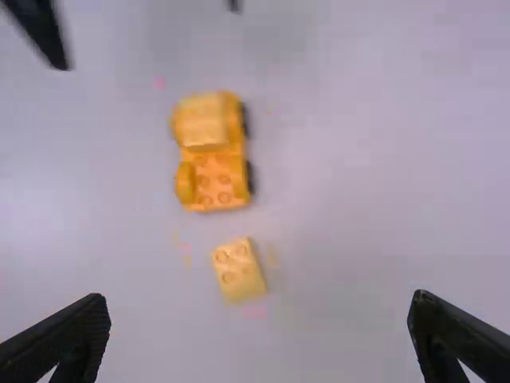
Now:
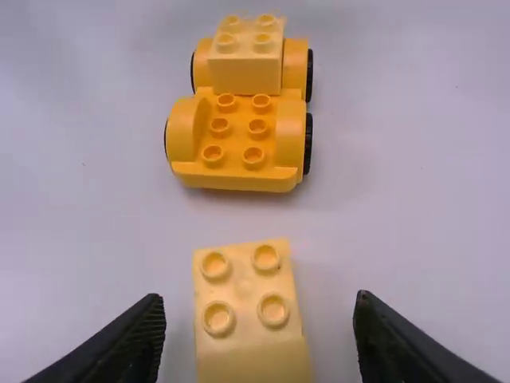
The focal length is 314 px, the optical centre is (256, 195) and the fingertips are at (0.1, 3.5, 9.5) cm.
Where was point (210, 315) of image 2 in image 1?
[224, 276]
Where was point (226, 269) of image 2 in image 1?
[226, 257]
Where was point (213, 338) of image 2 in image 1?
[226, 283]
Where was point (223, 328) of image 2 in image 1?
[229, 279]
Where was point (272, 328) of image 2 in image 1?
[248, 275]
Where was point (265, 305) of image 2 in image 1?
[244, 268]
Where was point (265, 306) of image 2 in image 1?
[244, 269]
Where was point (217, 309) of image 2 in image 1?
[226, 273]
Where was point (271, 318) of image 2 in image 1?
[246, 274]
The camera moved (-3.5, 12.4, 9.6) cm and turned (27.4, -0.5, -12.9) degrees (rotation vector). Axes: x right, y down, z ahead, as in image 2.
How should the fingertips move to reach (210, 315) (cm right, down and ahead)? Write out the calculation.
Same point in image 1: (224, 276)
Lens distortion: small
Without the rotation = (224, 276) rotated by (-27.4, 0.5, 12.9) degrees = (175, 461)
Disparity in y = 461 - 315 = 146 px
Pixels from centre = 461 - 195 = 266 px
Depth = (focal length * move down - pixels from centre * move ahead) / disparity = (314 * 12.4 - 266 * 9.6) / 146 = (3893.6 - 2553.6) / 146 = 1340 / 146 = 9.2 cm
Right of the camera = (x - centre x) * depth / focal length = (210 - 256) * 9.2 / 314 = -1.3 cm
Down from the camera = (y - centre y) * depth / focal length = (315 - 195) * 9.2 / 314 = 3.5 cm
Offset = (right, down, depth) - fingertips = (-1.3, 3.5, 9.2) - (0.1, 3.5, 9.5) = (-1.4, 0.0, -0.3) cm
Is that point where the fingertips would close? yes
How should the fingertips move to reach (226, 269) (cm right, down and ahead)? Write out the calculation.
Same point in image 1: (226, 257)
Lens distortion: small
Without the rotation = (226, 257) rotated by (-27.4, 0.5, 12.9) degrees = (186, 432)
Disparity in y = 432 - 269 = 163 px
Pixels from centre = 432 - 195 = 237 px
Depth = (focal length * move down - pixels from centre * move ahead) / disparity = (314 * 12.4 - 237 * 9.6) / 163 = (3893.6 - 2275.2) / 163 = 1618.4 / 163 = 9.9 cm
Right of the camera = (x - centre x) * depth / focal length = (226 - 256) * 9.9 / 314 = -0.9 cm
Down from the camera = (y - centre y) * depth / focal length = (269 - 195) * 9.9 / 314 = 2.3 cm
Offset = (right, down, depth) - fingertips = (-0.9, 2.3, 9.9) - (0.1, 3.5, 9.5) = (-1.0, -1.2, 0.4) cm
Is that point where the fingertips would close? maybe
